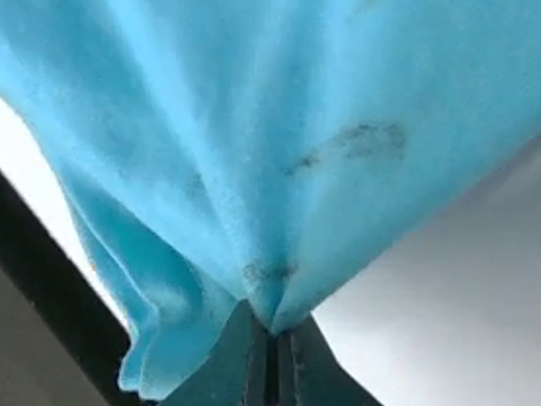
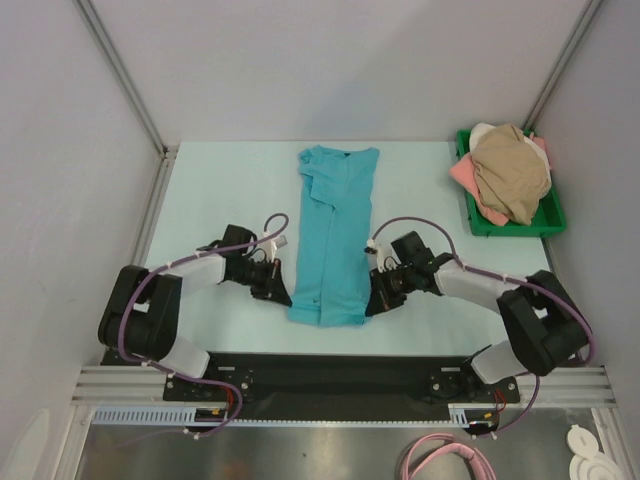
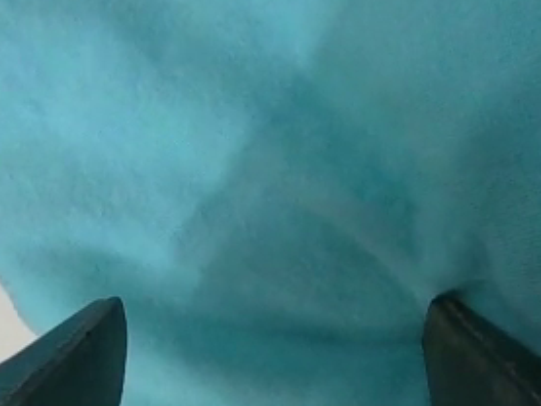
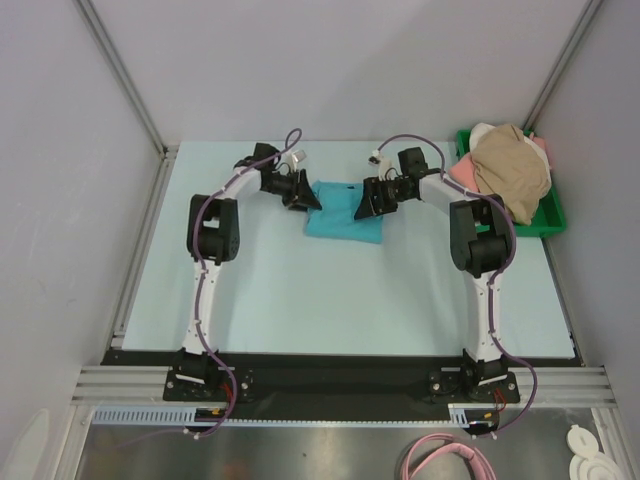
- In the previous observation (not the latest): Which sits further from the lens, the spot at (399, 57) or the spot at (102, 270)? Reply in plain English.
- The spot at (102, 270), it's more distant.
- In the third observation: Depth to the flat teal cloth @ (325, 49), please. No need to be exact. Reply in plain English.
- Roughly 14 centimetres.
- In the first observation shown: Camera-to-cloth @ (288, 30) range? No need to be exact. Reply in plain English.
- About 14 centimetres.
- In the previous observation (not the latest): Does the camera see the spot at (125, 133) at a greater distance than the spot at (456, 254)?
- yes
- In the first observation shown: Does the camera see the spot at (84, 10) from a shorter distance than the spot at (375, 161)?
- no
